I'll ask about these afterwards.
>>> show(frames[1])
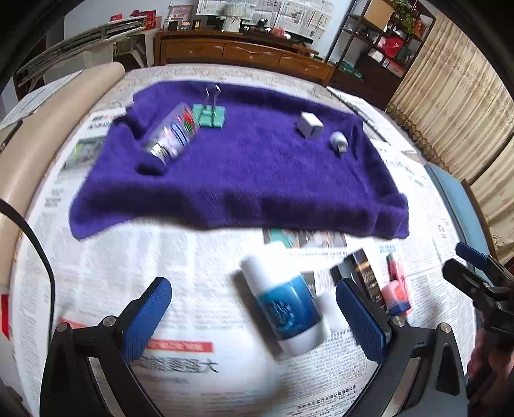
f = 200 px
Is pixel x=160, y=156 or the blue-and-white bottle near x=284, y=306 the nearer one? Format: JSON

{"estimate": "blue-and-white bottle near x=284, y=306"}

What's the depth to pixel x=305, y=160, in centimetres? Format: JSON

{"estimate_cm": 22.2}

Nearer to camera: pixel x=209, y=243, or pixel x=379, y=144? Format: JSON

{"estimate": "pixel x=209, y=243"}

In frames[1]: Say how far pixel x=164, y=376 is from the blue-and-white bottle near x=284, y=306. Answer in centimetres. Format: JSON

{"estimate_cm": 9.8}

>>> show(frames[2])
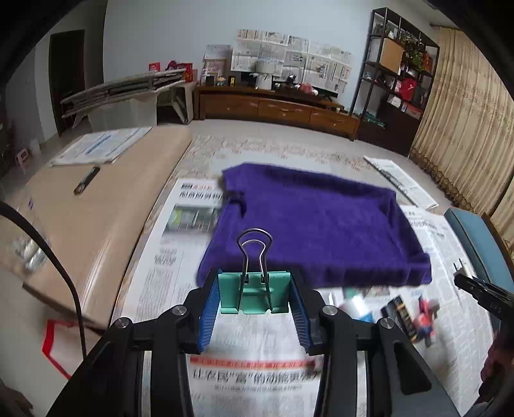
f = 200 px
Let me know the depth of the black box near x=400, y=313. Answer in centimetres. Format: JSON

{"estimate_cm": 19.5}

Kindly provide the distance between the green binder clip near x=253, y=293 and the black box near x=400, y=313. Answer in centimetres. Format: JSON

{"estimate_cm": 23.6}

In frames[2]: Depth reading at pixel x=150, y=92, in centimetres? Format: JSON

{"estimate_cm": 85.4}

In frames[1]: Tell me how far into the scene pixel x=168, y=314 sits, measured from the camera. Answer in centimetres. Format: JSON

{"estimate_cm": 11.9}

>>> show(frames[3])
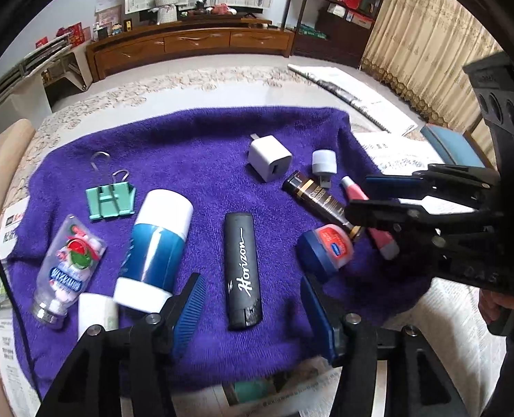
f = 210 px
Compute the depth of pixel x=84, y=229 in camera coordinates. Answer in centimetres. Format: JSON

{"estimate_cm": 11.0}

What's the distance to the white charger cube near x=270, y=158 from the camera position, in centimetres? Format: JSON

{"estimate_cm": 16.4}

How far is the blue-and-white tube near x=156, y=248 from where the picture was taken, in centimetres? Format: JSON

{"estimate_cm": 10.6}

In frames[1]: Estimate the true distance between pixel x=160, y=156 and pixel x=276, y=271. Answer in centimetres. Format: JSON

{"estimate_cm": 13.4}

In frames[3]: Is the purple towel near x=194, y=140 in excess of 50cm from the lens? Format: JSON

{"estimate": false}

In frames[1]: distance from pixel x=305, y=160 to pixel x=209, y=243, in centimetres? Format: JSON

{"estimate_cm": 15.0}

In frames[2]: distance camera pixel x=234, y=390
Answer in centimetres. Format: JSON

{"estimate_cm": 13.9}

